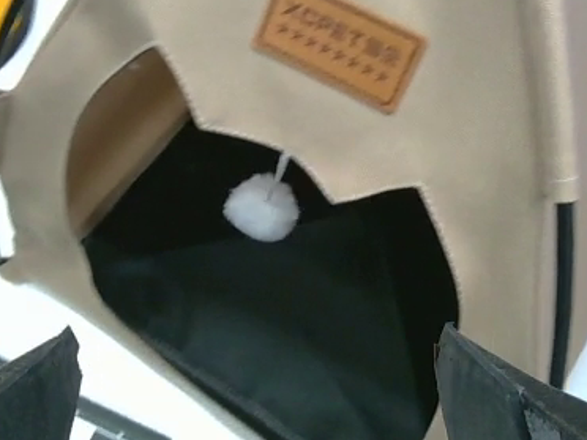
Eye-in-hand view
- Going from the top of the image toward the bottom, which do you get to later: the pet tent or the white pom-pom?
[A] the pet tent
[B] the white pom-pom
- [B] the white pom-pom
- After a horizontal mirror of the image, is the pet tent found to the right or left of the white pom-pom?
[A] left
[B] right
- [A] left
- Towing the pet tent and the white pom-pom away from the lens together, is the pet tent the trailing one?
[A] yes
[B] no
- [A] yes
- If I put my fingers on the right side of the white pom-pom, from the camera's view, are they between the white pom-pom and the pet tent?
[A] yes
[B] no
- [A] yes
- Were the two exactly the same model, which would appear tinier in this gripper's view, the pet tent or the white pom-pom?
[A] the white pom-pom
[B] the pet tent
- [A] the white pom-pom
